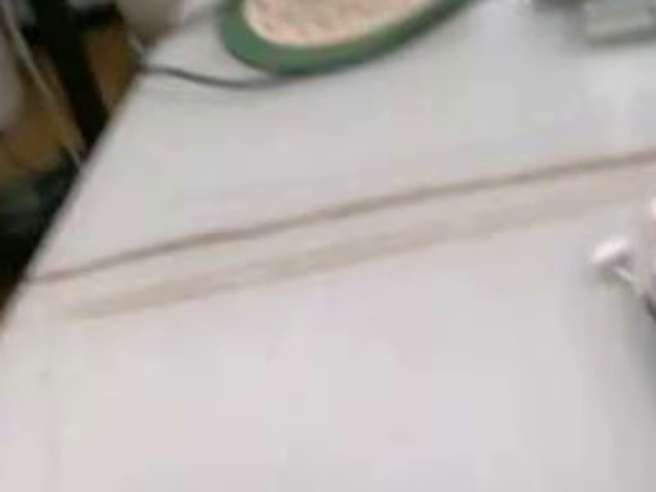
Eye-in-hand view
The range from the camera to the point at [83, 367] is 40.8 centimeters.
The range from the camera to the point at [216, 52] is 58.4 centimeters.
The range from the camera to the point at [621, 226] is 36.5 centimeters.
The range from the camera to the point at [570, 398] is 31.5 centimeters.
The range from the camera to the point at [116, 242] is 47.2 centimeters.
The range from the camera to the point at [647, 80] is 42.2 centimeters.
